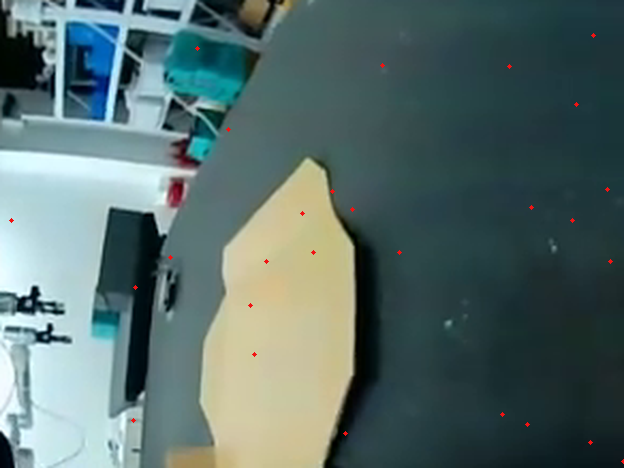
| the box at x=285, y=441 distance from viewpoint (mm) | 241 |
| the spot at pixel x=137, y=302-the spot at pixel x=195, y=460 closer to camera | spot at pixel x=195, y=460 |
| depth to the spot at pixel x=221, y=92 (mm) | 2705 |
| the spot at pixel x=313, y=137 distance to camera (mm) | 305 |
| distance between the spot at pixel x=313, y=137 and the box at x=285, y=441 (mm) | 198 |
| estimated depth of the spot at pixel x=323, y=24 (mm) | 324 |
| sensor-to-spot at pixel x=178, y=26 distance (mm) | 2552 |
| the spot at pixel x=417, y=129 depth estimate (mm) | 201 |
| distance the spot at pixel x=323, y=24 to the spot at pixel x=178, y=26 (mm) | 2641 |
